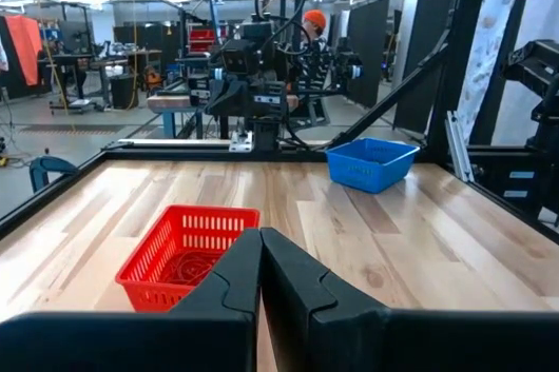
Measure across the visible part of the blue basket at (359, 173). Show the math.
Actual span ≈ 15.3 cm
Edges: (327, 157), (407, 172)
Span in pixels = √((407 - 327)² + (172 - 157)²) = 81 px
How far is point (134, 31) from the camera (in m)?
4.796
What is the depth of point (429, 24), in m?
3.381
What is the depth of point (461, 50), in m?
0.641
